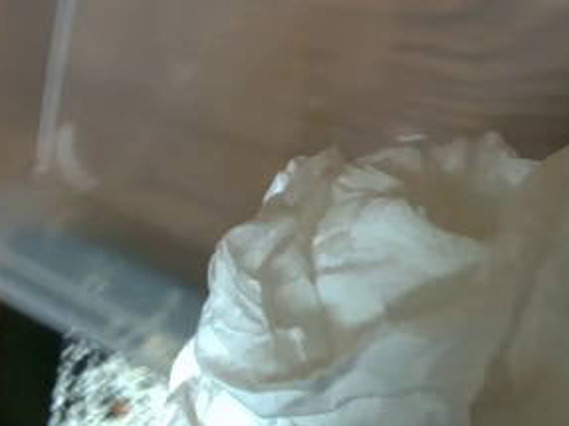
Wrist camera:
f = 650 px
So how much further back is pixel x=183, y=284 than pixel x=514, y=42, then?
Around 3.3 inches, I think.

Find the distance between pixel x=74, y=46 and pixel x=127, y=0.
Somewhere around 1.7 inches.

Which sits further from the lens, pixel x=328, y=10 or pixel x=74, y=46?
Pixel x=74, y=46 sits farther back.

What distance is pixel x=373, y=42 from the camera at?
It's about 10.9 inches away.

What depth would a depth sensor at the camera report for pixel x=127, y=0?
It's 13.6 inches away.

